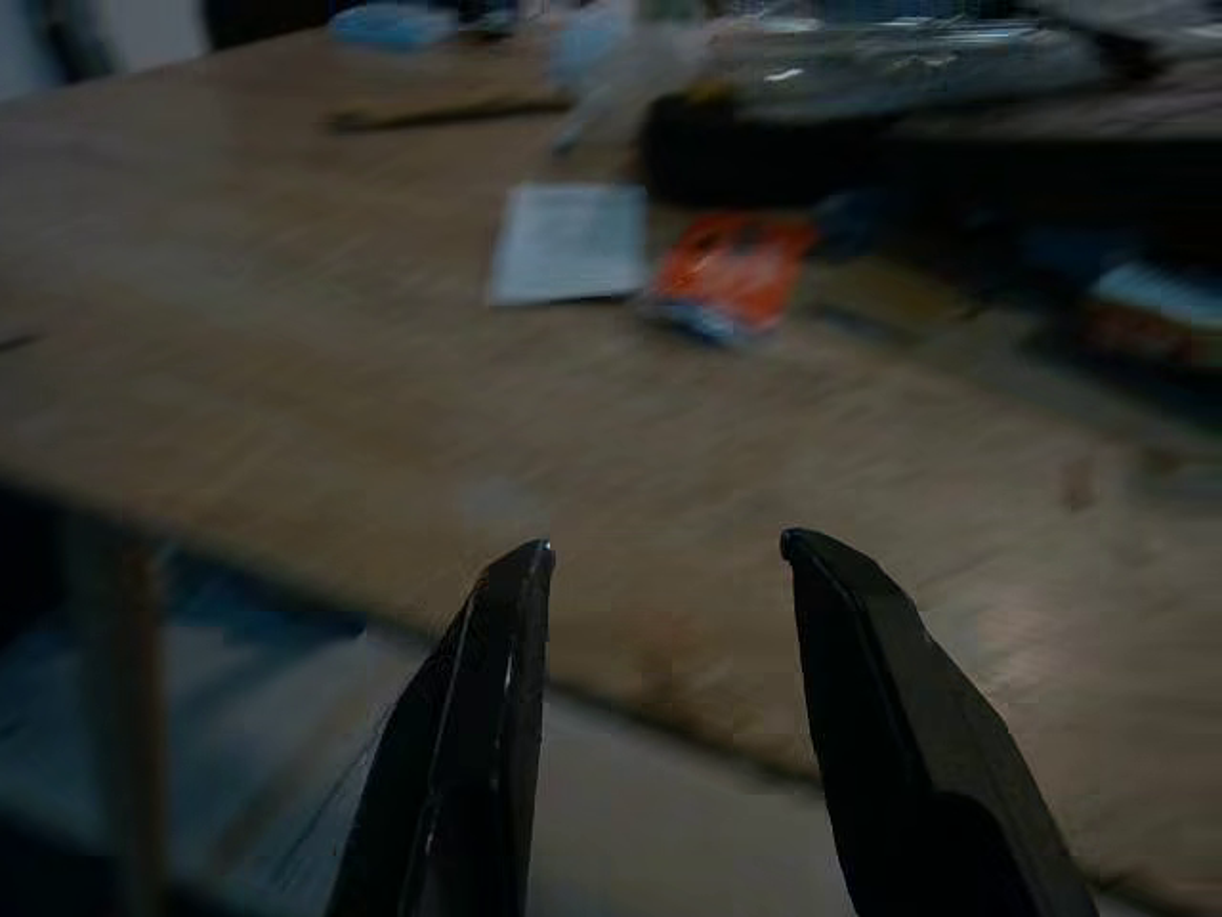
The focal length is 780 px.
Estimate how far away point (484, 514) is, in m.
0.199
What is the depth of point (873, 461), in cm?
22.2
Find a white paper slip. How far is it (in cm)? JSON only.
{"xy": [569, 243], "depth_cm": 31.7}
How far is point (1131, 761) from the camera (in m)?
0.150
